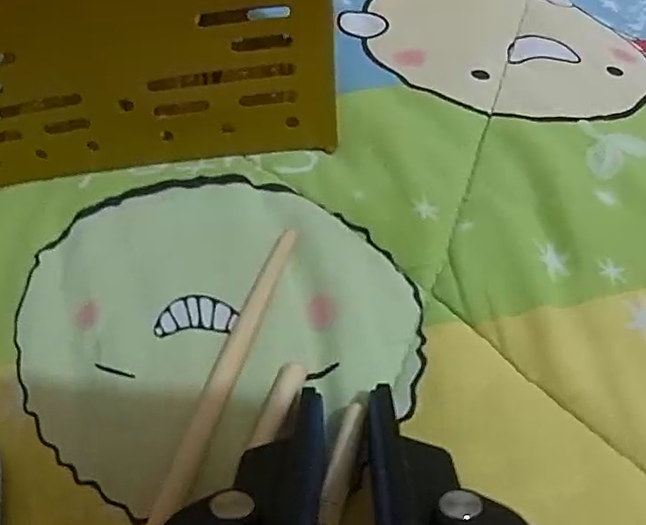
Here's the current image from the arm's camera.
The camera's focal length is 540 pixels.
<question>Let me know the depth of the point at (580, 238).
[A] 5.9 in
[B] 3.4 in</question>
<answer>[A] 5.9 in</answer>
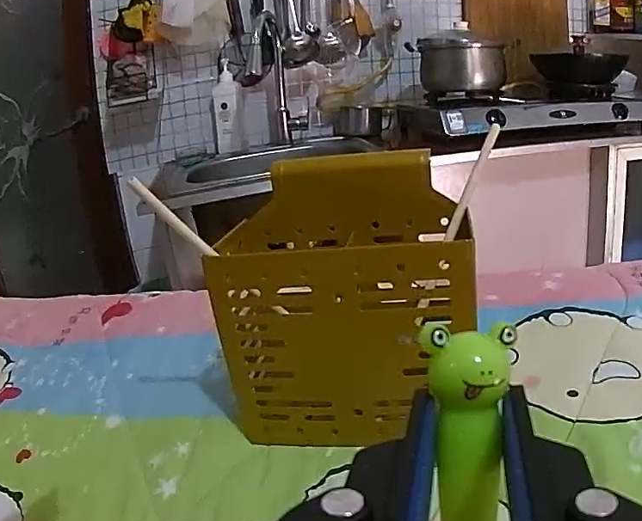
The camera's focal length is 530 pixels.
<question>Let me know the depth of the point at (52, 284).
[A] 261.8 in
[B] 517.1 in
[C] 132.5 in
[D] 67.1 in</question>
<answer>[D] 67.1 in</answer>
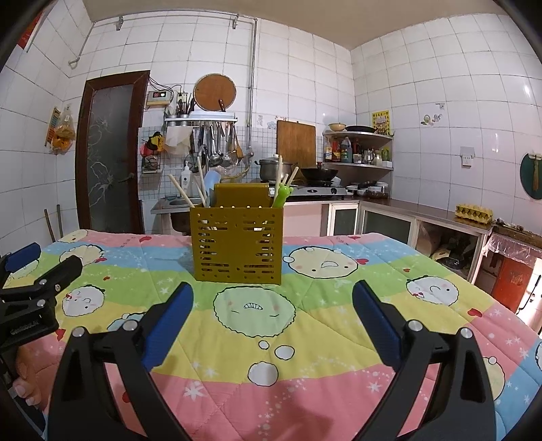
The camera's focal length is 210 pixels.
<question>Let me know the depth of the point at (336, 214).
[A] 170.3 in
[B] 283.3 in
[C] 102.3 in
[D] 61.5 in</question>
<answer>[D] 61.5 in</answer>
